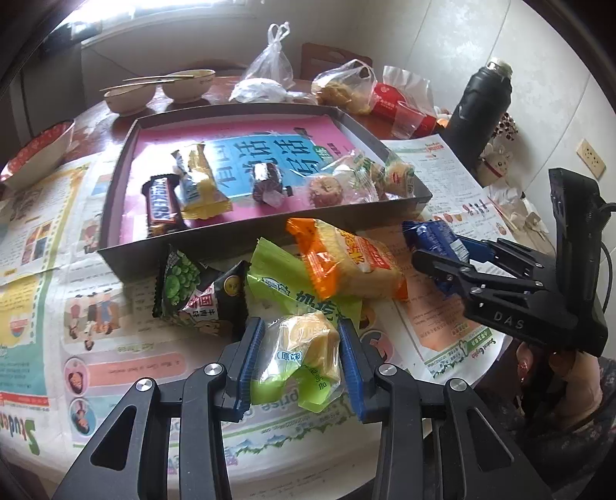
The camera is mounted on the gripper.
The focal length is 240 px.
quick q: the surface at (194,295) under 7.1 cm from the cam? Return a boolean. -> False
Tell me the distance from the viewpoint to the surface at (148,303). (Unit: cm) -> 13.7 cm
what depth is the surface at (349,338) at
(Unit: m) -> 0.101 m
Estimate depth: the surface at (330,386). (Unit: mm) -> 91 mm
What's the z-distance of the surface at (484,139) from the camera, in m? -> 0.344 m
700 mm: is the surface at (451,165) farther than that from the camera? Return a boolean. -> False
